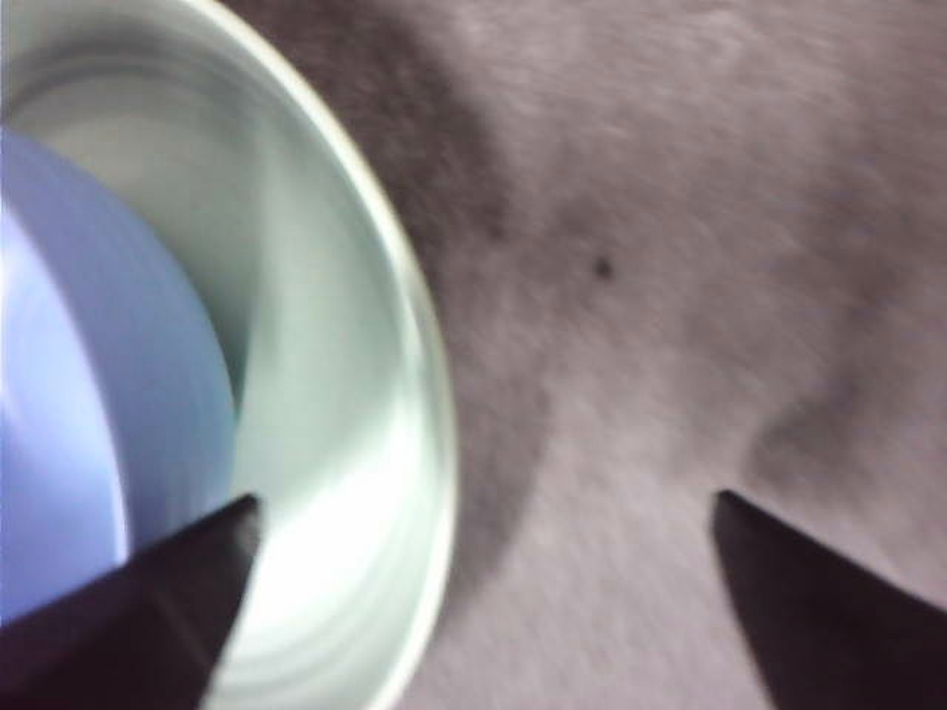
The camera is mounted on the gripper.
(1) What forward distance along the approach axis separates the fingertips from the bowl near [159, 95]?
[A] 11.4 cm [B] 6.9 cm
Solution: [B]
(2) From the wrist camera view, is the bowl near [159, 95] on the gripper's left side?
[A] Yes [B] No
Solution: [A]
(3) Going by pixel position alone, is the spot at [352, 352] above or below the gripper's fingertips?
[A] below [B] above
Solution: [B]
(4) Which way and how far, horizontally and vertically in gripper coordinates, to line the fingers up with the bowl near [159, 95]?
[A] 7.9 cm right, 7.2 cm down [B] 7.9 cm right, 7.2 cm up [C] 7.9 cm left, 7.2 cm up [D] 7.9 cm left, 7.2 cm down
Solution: [C]
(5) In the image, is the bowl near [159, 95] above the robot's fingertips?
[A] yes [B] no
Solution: [A]
